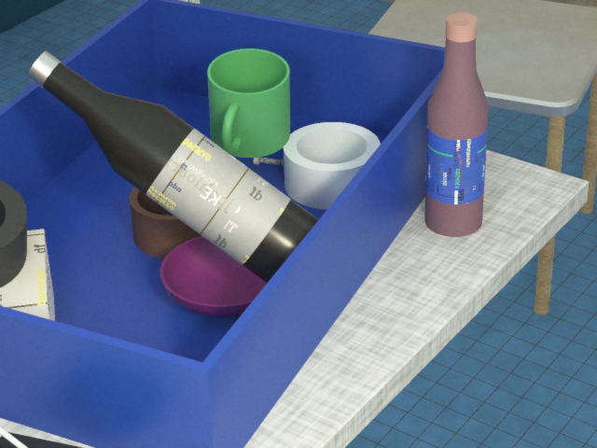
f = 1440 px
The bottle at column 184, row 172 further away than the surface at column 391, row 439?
no
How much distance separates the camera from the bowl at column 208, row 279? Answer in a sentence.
It's 1.42m away.
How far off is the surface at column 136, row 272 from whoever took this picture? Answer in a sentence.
The depth is 1.44m.
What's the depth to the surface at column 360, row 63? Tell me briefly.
Close to 1.63m.
